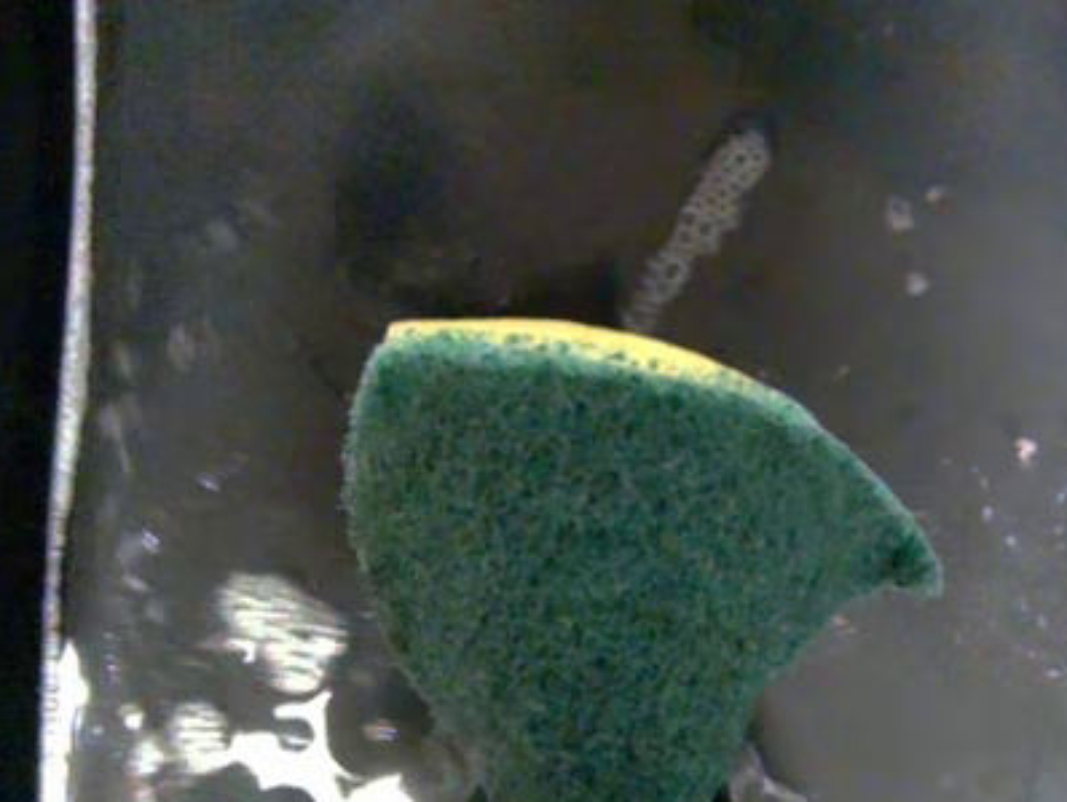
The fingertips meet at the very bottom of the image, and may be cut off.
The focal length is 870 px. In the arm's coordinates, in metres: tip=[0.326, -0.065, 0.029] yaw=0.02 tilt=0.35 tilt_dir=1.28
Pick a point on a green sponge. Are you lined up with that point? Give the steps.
Green sponge: at (593, 618)
Where the gripper would land: (591, 792)
Offset right in the picture ≈ -0.002 m
Offset up in the picture ≈ 0.027 m
Picture right, in the arm's axes = (cos(yaw), sin(yaw)) = (cos(0.02), sin(0.02)) = (1.000, 0.020)
Picture up, in the arm's axes = (-sin(yaw), cos(yaw)) = (-0.020, 1.000)
Move = offset right * picture right + offset up * picture up = -0.002 * (1.000, 0.020) + 0.027 * (-0.020, 1.000) = (-0.003, 0.027) m
Target = tip + move = (0.326, -0.065) + (-0.003, 0.027) = (0.323, -0.038) m
Distance to move = sqrt((-0.003)^2 + 0.027^2) = 0.027 m
Lined up (within 0.02 m)? 0.027 >= 0.02, so no
